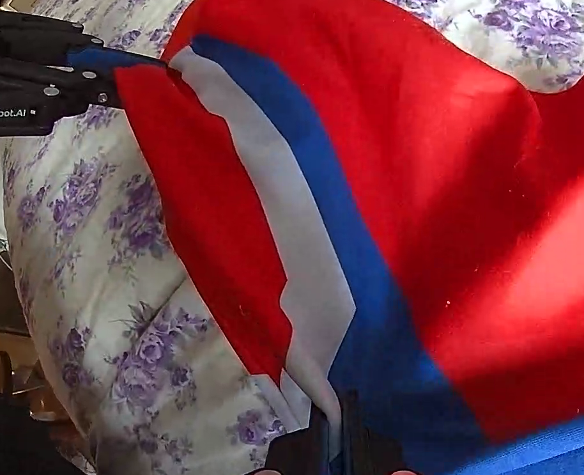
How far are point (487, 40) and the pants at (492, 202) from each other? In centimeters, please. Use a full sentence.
distance from point (487, 40) to the pants at (492, 202) is roughly 10.4 cm
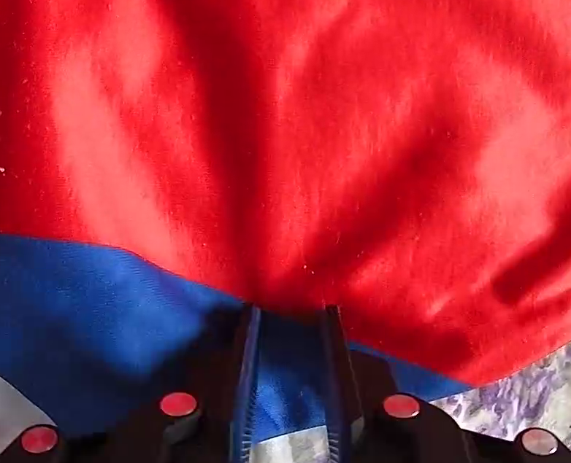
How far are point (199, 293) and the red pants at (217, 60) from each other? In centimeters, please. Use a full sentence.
distance from point (199, 293) to the red pants at (217, 60) is roughly 6.3 cm
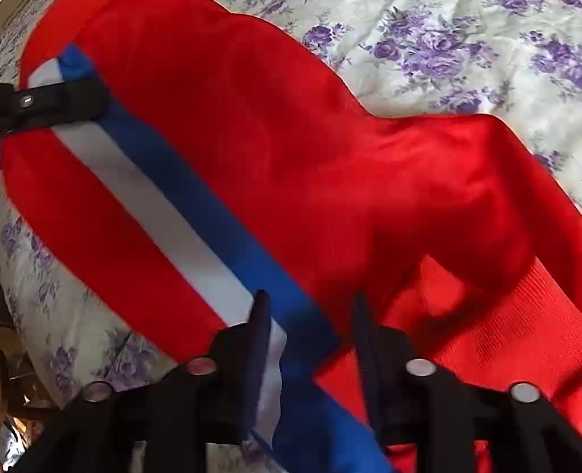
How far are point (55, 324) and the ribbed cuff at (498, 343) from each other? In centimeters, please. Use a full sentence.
distance from point (55, 324) to the ribbed cuff at (498, 343) is roughly 28.6 cm
